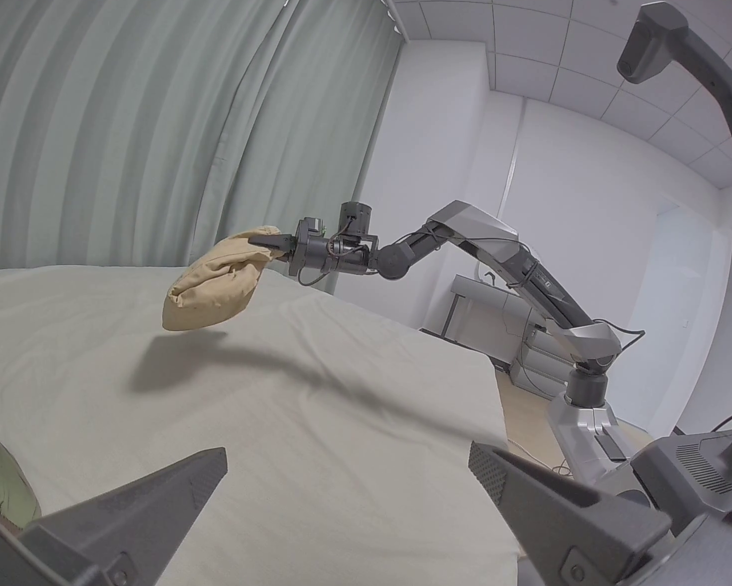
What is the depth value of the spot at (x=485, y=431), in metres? 0.51
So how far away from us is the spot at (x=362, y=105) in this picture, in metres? 1.89
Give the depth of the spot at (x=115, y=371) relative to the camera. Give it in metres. 0.30
